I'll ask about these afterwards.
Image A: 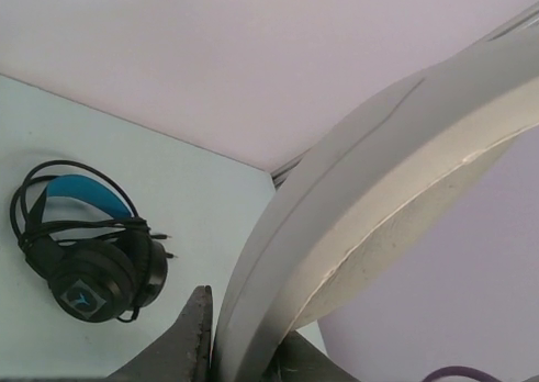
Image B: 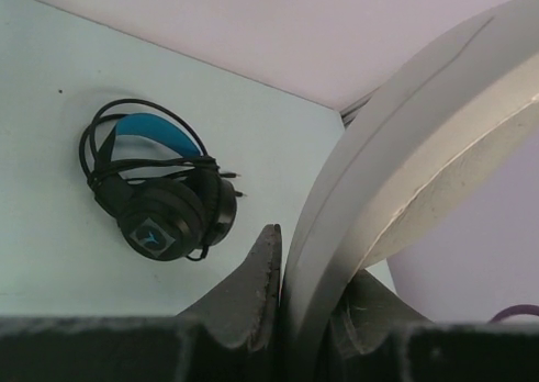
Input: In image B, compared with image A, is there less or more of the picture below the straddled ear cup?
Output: more
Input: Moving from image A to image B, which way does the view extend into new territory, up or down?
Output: down
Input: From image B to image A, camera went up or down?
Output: up
